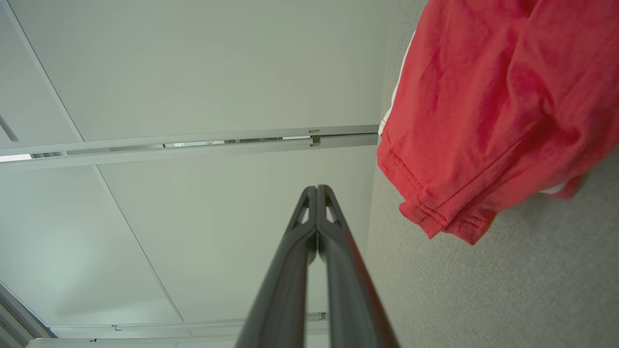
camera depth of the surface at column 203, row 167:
32.7 inches
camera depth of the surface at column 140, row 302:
47.3 inches
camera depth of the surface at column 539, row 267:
6.0 inches
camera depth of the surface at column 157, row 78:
26.9 inches
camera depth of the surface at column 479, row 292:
8.1 inches
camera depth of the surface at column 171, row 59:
26.0 inches
